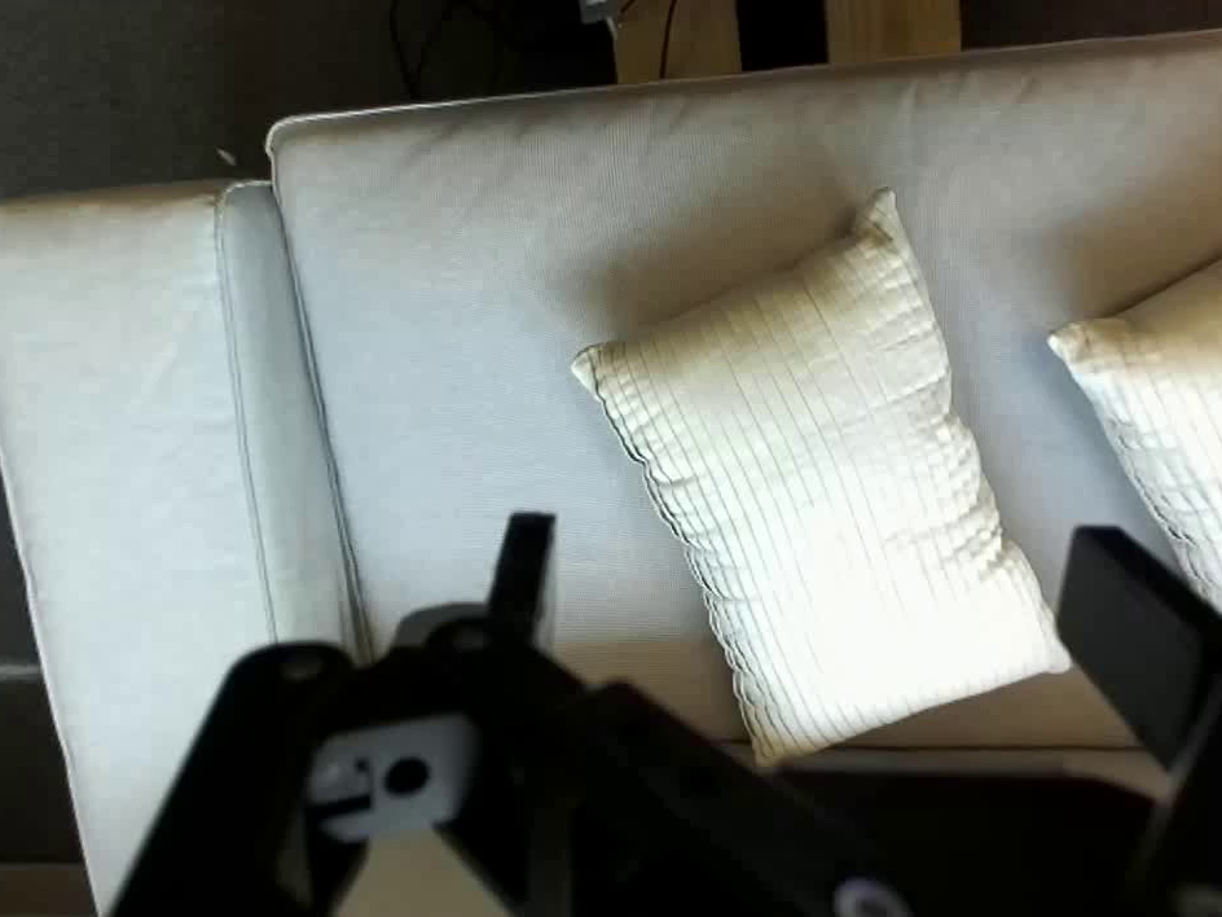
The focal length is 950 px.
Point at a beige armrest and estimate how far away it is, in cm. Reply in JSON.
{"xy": [128, 428], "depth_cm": 80.4}
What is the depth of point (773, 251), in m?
0.807
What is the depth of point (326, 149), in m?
0.829
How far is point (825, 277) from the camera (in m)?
0.719
